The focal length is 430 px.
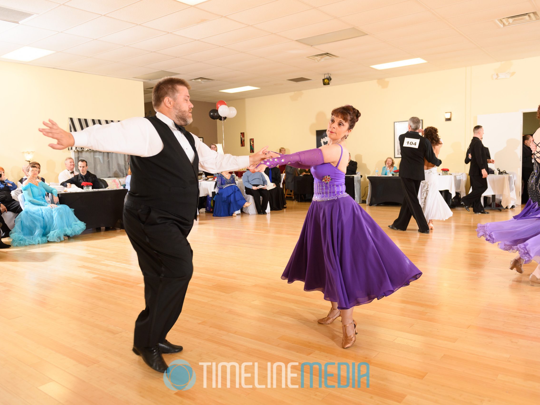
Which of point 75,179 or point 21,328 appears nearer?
point 21,328

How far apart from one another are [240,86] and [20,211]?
673 centimetres

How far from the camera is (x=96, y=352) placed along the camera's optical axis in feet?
8.39

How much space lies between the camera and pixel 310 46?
25.3 ft

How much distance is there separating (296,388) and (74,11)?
5.56 metres

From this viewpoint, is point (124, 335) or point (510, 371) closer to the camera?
point (510, 371)

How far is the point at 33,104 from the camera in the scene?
8639 mm

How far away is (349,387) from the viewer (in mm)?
2089

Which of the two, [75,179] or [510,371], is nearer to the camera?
[510,371]

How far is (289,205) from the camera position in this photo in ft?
36.7

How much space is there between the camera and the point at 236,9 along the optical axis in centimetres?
569

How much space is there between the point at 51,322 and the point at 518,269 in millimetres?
3978

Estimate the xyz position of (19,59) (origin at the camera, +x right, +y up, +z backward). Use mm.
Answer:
(-4687, 2675, -8061)

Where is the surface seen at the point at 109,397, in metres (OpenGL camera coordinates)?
(-0.76, -0.92, -2.04)

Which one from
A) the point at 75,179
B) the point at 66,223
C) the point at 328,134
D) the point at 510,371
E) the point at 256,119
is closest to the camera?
the point at 510,371

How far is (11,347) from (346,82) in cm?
1037

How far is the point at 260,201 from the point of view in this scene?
939cm

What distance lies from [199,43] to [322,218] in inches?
222

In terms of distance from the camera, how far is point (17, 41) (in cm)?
688

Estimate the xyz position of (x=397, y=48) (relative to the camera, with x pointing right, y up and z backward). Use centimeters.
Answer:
(237, 286, -804)

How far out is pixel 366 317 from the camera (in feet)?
9.98

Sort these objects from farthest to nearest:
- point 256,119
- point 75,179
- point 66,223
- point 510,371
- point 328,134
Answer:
point 256,119, point 75,179, point 66,223, point 328,134, point 510,371

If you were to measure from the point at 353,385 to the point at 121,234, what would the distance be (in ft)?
19.1
